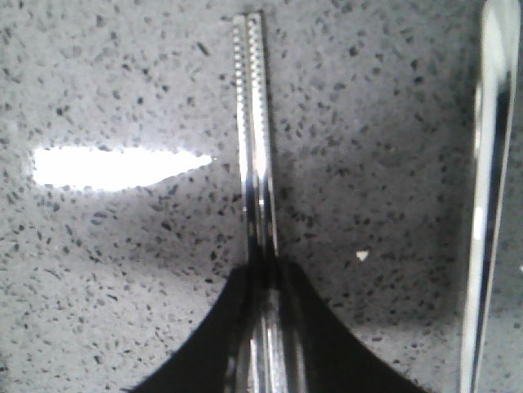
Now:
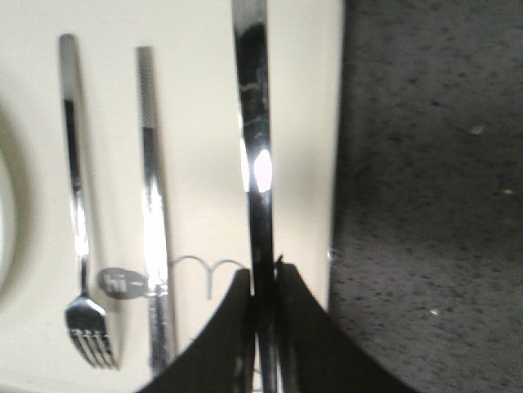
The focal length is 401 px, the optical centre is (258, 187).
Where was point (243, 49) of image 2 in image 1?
moved
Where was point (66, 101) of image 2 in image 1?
out of view
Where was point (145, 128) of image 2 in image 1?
out of view
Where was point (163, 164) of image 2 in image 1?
out of view
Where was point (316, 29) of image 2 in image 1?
out of view
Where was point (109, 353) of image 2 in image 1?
out of view
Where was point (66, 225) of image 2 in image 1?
out of view
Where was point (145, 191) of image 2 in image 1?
out of view
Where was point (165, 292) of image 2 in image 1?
out of view
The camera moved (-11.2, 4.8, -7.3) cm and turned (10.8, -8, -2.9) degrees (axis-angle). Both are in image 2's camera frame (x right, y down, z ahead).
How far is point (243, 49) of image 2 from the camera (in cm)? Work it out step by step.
Same point in image 1: it moved, so can't triangulate
Depth ≈ 7.6 cm
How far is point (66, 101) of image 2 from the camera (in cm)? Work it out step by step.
Same point in image 1: out of view, so can't triangulate
Depth ≈ 21.9 cm
